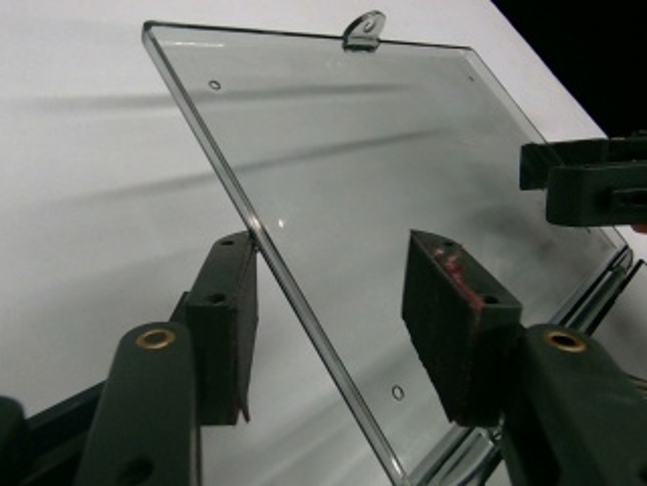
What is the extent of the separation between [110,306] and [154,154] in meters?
0.058

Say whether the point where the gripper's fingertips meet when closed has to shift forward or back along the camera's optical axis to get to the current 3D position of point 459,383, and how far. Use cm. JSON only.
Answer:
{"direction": "back", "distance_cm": 4.0}

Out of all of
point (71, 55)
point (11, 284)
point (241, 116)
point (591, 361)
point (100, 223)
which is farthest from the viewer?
point (241, 116)

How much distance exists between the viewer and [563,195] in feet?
0.585

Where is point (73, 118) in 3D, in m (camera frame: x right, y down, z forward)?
(-0.082, -0.041, 0.137)

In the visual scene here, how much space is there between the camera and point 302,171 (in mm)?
182

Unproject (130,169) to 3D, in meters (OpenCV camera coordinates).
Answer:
(-0.064, -0.024, 0.139)

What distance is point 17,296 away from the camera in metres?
0.103

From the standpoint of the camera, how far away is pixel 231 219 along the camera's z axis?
0.494ft

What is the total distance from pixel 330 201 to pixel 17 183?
0.366 ft

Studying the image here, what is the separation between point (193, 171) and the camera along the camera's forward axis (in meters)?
0.153

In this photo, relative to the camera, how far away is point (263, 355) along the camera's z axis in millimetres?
133

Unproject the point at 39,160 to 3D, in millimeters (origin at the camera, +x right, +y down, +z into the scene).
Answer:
(-85, -24, 123)

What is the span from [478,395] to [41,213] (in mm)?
117

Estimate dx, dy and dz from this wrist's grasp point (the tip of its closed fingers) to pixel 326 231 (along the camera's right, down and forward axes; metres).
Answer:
(0.000, -0.011, 0.059)

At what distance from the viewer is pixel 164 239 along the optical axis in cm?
13.4

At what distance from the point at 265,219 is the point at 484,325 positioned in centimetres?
10.1

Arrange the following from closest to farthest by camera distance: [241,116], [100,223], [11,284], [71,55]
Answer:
[11,284], [100,223], [71,55], [241,116]

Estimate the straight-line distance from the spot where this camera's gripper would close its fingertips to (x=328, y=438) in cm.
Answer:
5.5

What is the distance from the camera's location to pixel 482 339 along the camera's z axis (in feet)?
0.236

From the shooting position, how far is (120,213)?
13.0cm

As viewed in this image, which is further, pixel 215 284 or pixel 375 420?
pixel 375 420

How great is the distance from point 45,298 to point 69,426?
6.3cm

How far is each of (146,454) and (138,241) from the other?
93 mm

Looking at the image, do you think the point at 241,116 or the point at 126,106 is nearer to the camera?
the point at 126,106

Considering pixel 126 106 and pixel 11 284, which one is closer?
pixel 11 284

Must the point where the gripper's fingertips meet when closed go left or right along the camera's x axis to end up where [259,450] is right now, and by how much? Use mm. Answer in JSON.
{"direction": "left", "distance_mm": 19}
